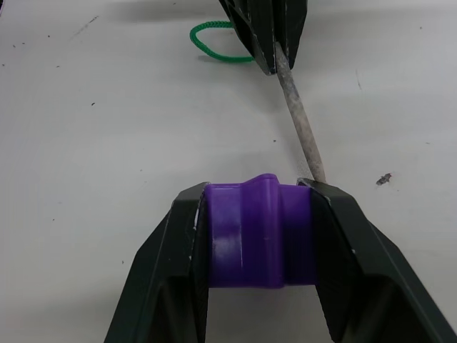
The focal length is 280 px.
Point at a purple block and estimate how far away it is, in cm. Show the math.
Position in the image: (259, 217)
Endpoints: (257, 177), (262, 287)
Apparent span = √((262 − 257)² + (287 − 177)²) = 110 px
Actual span ≈ 3.0 cm
Depth = focal length × actual span ÷ apparent span = 280 × 3.0 ÷ 110 = 7.6 cm
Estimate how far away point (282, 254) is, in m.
0.075
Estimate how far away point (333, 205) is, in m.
0.072
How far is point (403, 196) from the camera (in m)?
0.107
